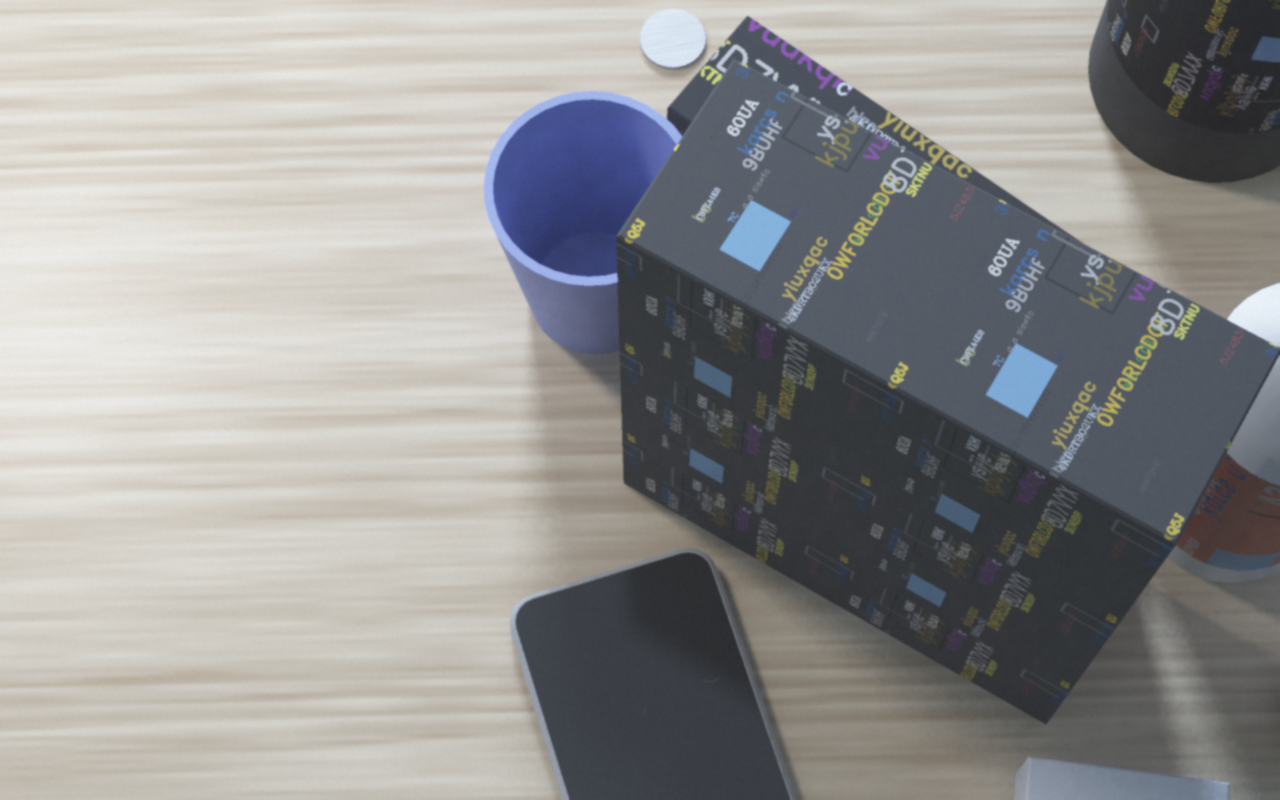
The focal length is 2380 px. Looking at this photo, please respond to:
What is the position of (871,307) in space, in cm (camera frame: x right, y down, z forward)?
(6.0, -2.4, 62.1)

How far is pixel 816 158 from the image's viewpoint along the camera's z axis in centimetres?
63.6

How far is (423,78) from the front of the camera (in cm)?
88.0

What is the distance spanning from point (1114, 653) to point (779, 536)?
0.409 feet

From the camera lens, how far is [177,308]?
848mm

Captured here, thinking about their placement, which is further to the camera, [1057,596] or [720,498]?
[720,498]

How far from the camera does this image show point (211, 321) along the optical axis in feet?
2.777

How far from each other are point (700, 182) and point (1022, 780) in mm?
251

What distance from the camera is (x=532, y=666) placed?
0.794 metres

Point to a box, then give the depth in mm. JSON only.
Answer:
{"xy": [913, 390], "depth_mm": 613}

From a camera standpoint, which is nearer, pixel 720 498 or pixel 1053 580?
pixel 1053 580

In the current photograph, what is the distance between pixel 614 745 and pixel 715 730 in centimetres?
3.4

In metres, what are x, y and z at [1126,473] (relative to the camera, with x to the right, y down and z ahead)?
(0.124, 0.019, 0.605)

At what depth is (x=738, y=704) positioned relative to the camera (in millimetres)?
789

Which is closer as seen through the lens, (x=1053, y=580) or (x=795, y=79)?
(x=1053, y=580)

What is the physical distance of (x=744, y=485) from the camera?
75.1cm

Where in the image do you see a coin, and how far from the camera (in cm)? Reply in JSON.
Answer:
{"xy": [672, 39], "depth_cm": 88.3}

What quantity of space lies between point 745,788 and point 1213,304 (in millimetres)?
244

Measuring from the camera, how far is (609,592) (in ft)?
2.634
